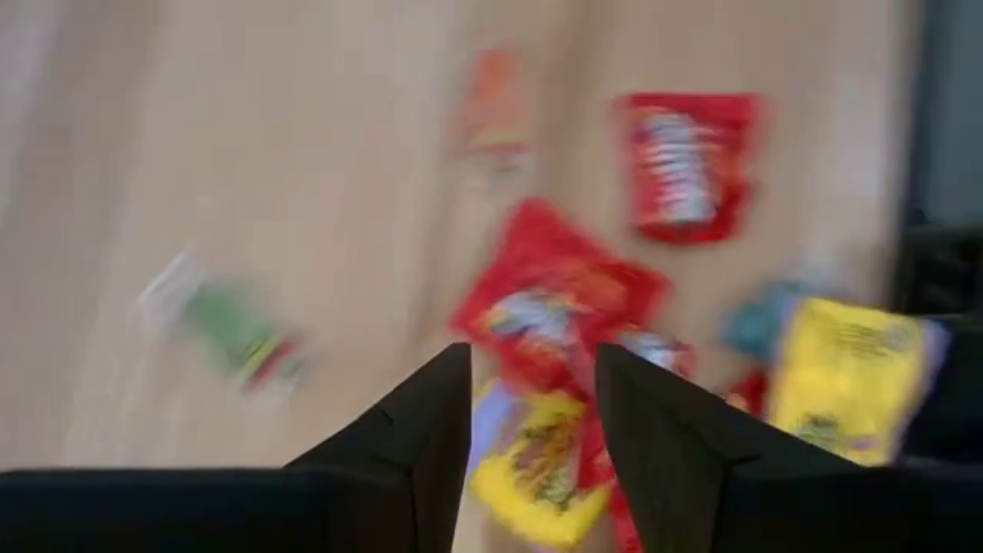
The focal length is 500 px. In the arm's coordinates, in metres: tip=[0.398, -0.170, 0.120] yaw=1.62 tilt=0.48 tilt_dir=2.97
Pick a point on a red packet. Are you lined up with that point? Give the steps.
Red packet: at (556, 300)
Spot straight below the gripper: (489, 355)
Gap right in the picture: about 0.029 m
Gap up in the picture: about 0.024 m
Picture right, in the arm's axes = (cos(yaw), sin(yaw)) = (cos(1.62), sin(1.62)) = (-0.049, 0.999)
Picture up, in the arm's axes = (-sin(yaw), cos(yaw)) = (-0.999, -0.049)
Move = gap right * picture right + gap up * picture up = 0.029 * (-0.049, 0.999) + 0.024 * (-0.999, -0.049) = (-0.025, 0.028) m
Target = tip + move = (0.398, -0.170) + (-0.025, 0.028) = (0.373, -0.142) m
Distance to move = sqrt((-0.025)^2 + 0.028^2) = 0.038 m
Lined up (within 0.02 m)? 0.038 >= 0.02, so no
